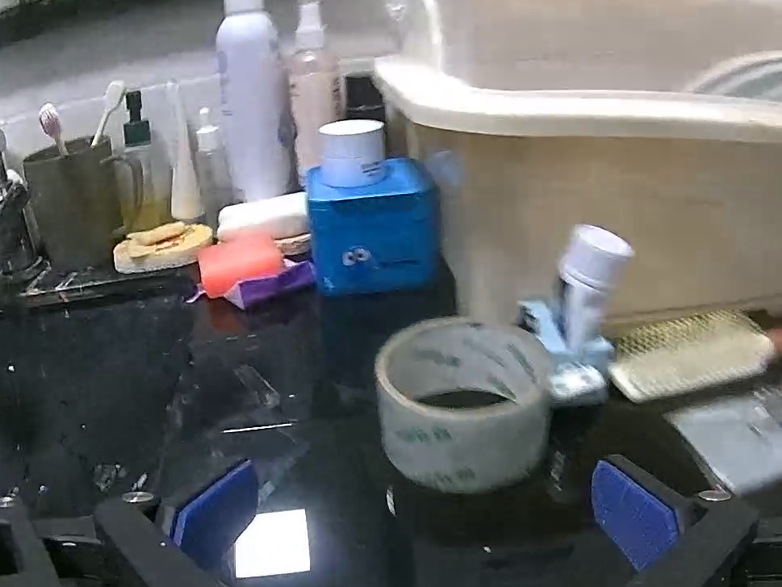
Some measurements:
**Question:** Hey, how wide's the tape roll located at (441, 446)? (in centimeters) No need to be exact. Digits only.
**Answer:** 8

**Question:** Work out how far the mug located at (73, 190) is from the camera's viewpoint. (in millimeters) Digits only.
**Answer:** 473

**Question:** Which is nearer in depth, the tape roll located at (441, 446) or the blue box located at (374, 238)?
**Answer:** tape roll

